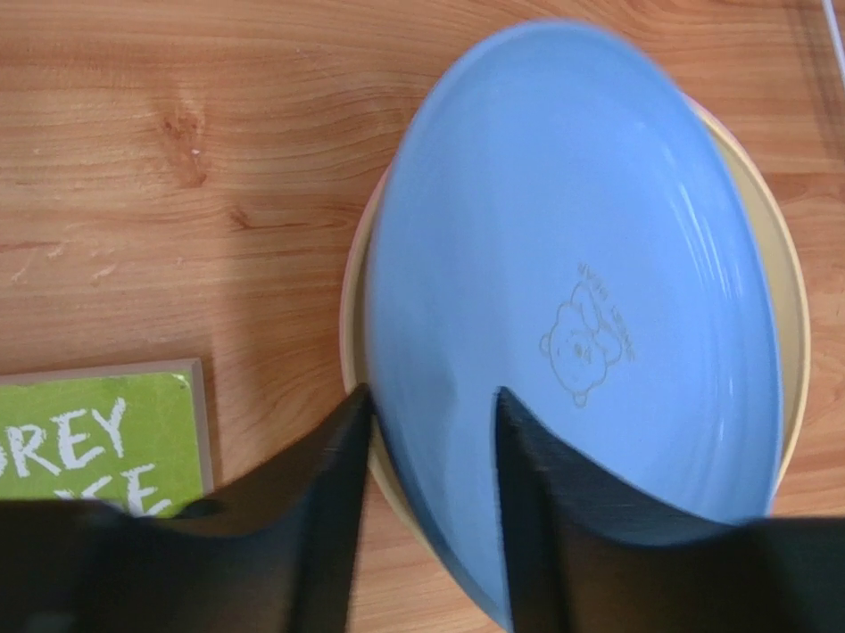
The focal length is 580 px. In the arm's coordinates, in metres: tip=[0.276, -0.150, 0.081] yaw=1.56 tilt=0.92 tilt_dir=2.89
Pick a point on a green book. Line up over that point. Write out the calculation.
Green book: at (76, 433)
Where the gripper would land: (431, 399)
Offset right in the picture ≈ -0.089 m
Offset up in the picture ≈ -0.010 m
Picture right, in the arm's axes = (cos(yaw), sin(yaw)) = (cos(1.56), sin(1.56)) = (0.011, 1.000)
Picture up, in the arm's axes = (-sin(yaw), cos(yaw)) = (-1.000, 0.011)
Move = offset right · picture right + offset up · picture up = -0.089 · (0.011, 1.000) + (-0.010) · (-1.000, 0.011) = (0.009, -0.089) m
Target = tip + move = (0.276, -0.150) + (0.009, -0.089) = (0.285, -0.239) m
Distance to move = √(0.009² + (-0.089)²) = 0.089 m
Already lined up (within 0.02 m)? 0.089 ≥ 0.02, so no
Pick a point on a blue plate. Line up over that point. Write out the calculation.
Blue plate: at (564, 286)
Where the gripper would land: (431, 399)
Offset right in the picture ≈ 0.048 m
Offset up in the picture ≈ 0.033 m
Picture right, in the arm's axes = (cos(yaw), sin(yaw)) = (cos(1.56), sin(1.56)) = (0.011, 1.000)
Picture up, in the arm's axes = (-sin(yaw), cos(yaw)) = (-1.000, 0.011)
Move = offset right · picture right + offset up · picture up = 0.048 · (0.011, 1.000) + 0.033 · (-1.000, 0.011) = (-0.032, 0.048) m
Target = tip + move = (0.276, -0.150) + (-0.032, 0.048) = (0.244, -0.102) m
Distance to move = √((-0.032)² + 0.048²) = 0.058 m
Already lined up (within 0.02 m)? 0.058 ≥ 0.02, so no
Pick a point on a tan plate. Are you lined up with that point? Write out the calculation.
Tan plate: at (774, 239)
Where the gripper would land: (431, 399)
Offset right in the picture ≈ 0.149 m
Offset up in the picture ≈ 0.056 m
Picture right, in the arm's axes = (cos(yaw), sin(yaw)) = (cos(1.56), sin(1.56)) = (0.011, 1.000)
Picture up, in the arm's axes = (-sin(yaw), cos(yaw)) = (-1.000, 0.011)
Move = offset right · picture right + offset up · picture up = 0.149 · (0.011, 1.000) + 0.056 · (-1.000, 0.011) = (-0.054, 0.150) m
Target = tip + move = (0.276, -0.150) + (-0.054, 0.150) = (0.222, 0.000) m
Distance to move = √((-0.054)² + 0.150²) = 0.159 m
Lined up (within 0.02 m)? 0.159 ≥ 0.02, so no
